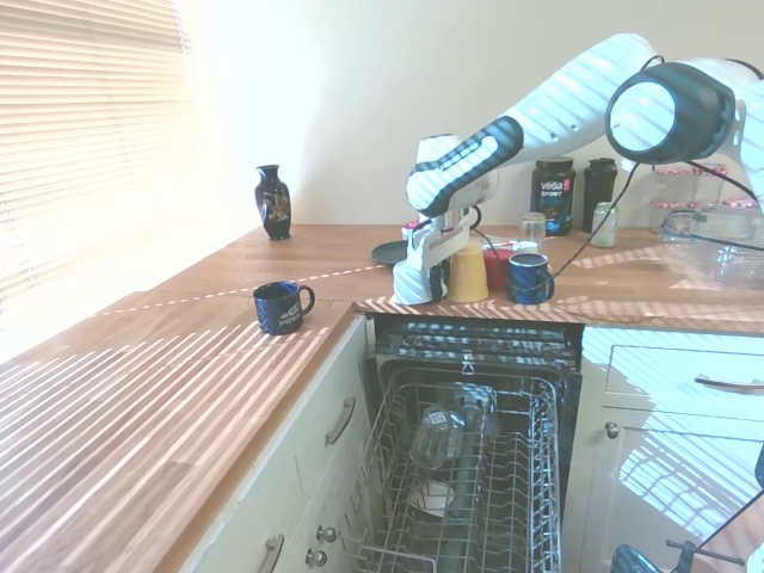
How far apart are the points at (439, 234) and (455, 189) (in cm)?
20.9
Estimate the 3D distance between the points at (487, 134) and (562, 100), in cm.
11.2
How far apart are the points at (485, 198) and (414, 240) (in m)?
0.16
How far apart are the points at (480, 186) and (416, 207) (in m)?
0.12
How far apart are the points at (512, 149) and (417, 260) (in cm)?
32.3
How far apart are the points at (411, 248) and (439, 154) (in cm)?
18.9
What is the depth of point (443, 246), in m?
1.00
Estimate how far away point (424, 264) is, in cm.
95.3
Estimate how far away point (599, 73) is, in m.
0.58
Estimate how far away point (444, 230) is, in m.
0.98
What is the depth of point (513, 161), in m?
0.70
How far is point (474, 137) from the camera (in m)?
0.71
